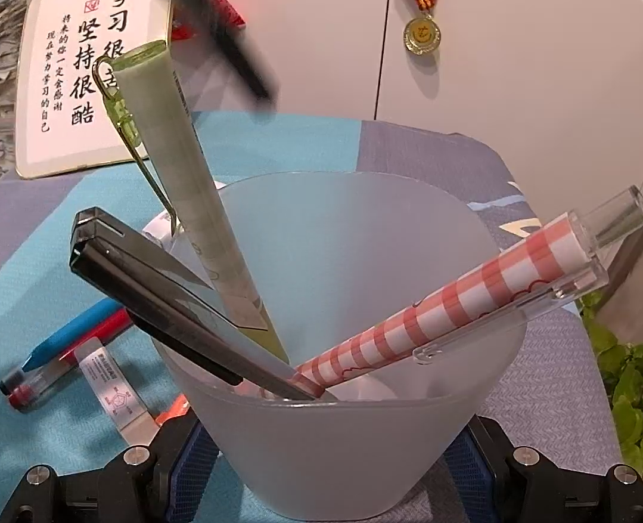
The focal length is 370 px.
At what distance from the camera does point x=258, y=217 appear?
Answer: 9.8 cm
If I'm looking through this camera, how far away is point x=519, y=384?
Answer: 15.2 cm
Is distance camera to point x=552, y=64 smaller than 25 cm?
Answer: no
